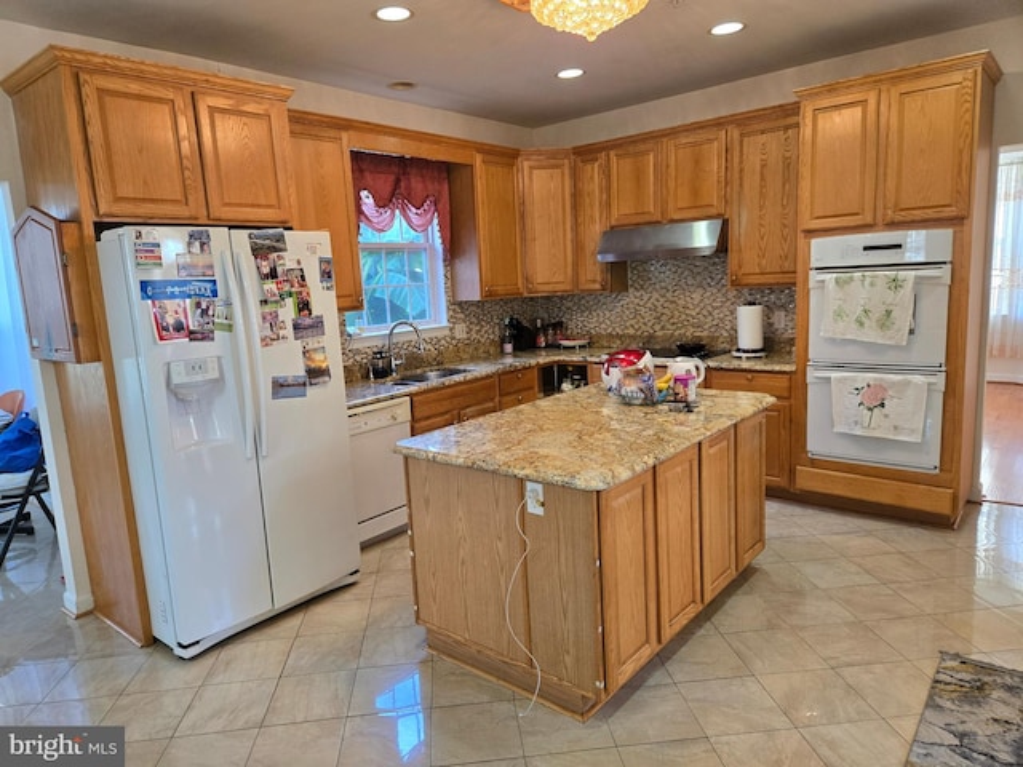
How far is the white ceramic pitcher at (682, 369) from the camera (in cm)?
288.2
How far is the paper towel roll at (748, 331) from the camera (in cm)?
426.2
